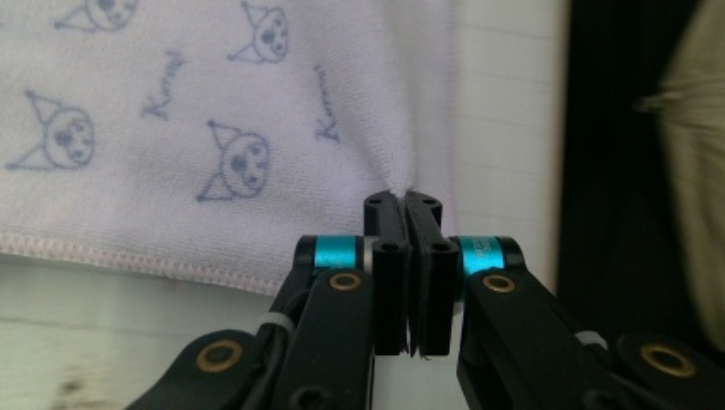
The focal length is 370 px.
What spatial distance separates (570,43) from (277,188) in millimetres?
141

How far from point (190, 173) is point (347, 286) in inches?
3.31

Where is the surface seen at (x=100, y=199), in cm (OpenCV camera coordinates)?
(-8.6, -0.2, 12.1)

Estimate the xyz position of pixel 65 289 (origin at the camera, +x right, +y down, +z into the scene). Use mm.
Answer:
(-109, 31, 135)

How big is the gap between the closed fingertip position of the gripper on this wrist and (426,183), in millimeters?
40

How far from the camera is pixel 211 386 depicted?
5.0 centimetres

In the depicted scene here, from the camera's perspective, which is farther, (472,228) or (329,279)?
(472,228)

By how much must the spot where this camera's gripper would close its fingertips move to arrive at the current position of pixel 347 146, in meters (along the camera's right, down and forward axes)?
(-0.015, -0.028, 0.016)

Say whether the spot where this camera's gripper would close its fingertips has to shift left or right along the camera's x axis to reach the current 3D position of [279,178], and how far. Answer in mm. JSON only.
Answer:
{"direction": "left", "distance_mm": 38}

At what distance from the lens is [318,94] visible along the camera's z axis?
0.441 ft

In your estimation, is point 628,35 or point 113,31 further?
point 628,35

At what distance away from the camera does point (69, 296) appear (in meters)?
0.135

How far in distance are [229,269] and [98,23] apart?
101 millimetres

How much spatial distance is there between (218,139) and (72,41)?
0.201 feet

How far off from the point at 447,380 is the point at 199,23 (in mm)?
165

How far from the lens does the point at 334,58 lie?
0.434ft

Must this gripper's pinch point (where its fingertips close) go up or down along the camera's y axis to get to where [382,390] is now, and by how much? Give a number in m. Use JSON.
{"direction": "down", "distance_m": 0.063}

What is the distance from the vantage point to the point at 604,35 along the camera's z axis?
164 millimetres

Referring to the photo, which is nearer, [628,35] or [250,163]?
[250,163]

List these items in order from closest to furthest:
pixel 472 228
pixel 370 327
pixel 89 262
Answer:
pixel 370 327, pixel 89 262, pixel 472 228

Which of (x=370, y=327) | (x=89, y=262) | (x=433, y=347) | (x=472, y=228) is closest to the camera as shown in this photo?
(x=370, y=327)

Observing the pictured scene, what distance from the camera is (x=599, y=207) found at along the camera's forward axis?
15.6 cm

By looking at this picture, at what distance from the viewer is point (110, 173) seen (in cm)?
12.4

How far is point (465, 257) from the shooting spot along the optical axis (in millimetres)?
82

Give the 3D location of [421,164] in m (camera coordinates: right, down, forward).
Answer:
(0.023, -0.016, 0.147)

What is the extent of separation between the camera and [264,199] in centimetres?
12.8

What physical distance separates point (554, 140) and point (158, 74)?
158 mm
